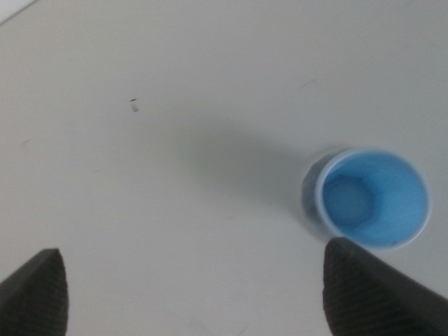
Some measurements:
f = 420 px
Left or right: which way must the jaws travel to line up with the cup located at (373, 198)?
1) right
2) left
-> 1
Ignoring left-right and up-down, how far ahead of the fingers along the gripper's pointing direction is the cup located at (373, 198)?
1) 15.1 centimeters
2) 22.3 centimeters
3) 32.9 centimeters
-> 2
